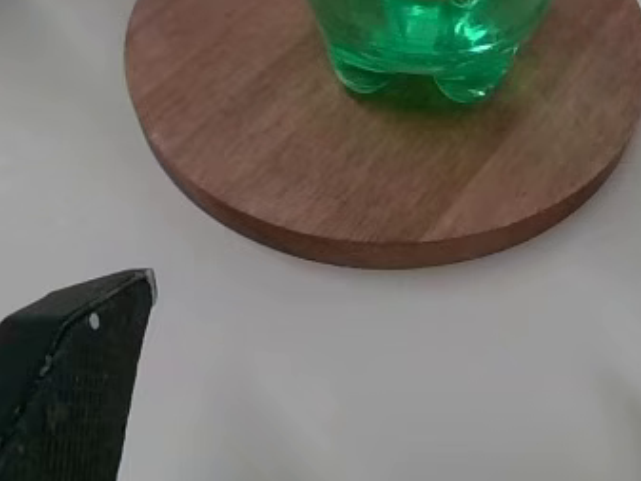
Q1. How far is it from the spot at (181, 88) over to the spot at (407, 208)? Answer in centimetres. Use a full sentence.
A1. The 3D distance between the spot at (181, 88) and the spot at (407, 208) comes to 6.7 cm.

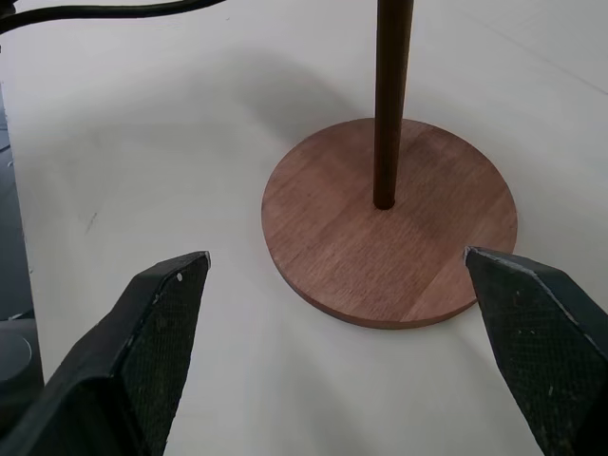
Q2. How far is it from the spot at (390, 225) over to the spot at (592, 98)? Answer in centimetres. Use a full sentence.
A2. The 3D distance between the spot at (390, 225) and the spot at (592, 98) comes to 18.8 cm.

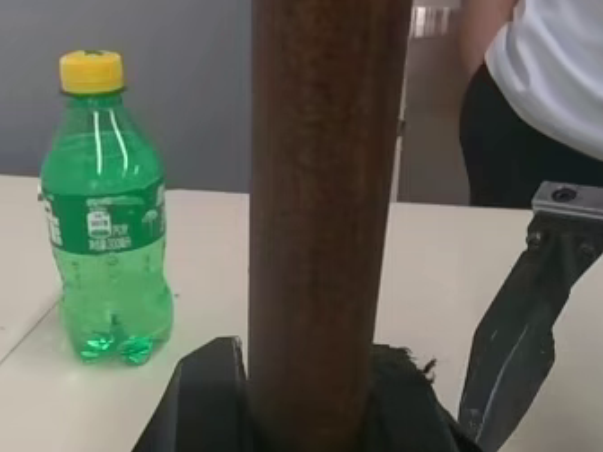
Q3. How far is it from the spot at (74, 207) over to the spot at (347, 131)? Answer in centimetres. Use a full sentence.
A3. The 3D distance between the spot at (74, 207) and the spot at (347, 131) comes to 29.3 cm.

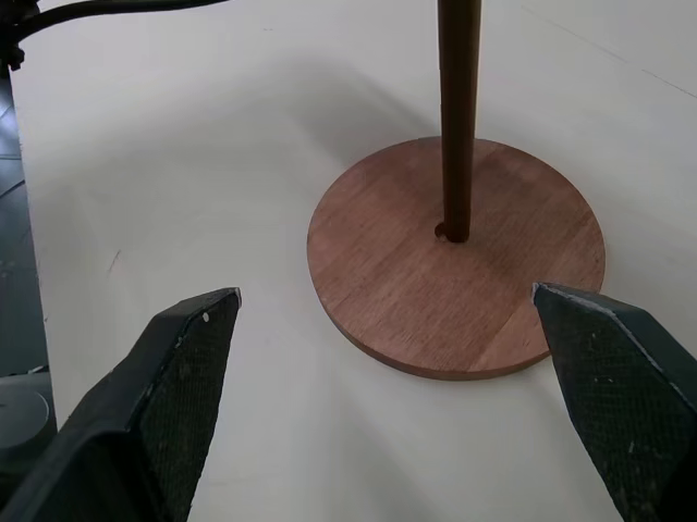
Q4. How far is it from the spot at (422, 393) over to the spot at (68, 386)? Answer in centimetres. Use a full sentence.
A4. The 3D distance between the spot at (422, 393) and the spot at (68, 386) comes to 16.3 cm.

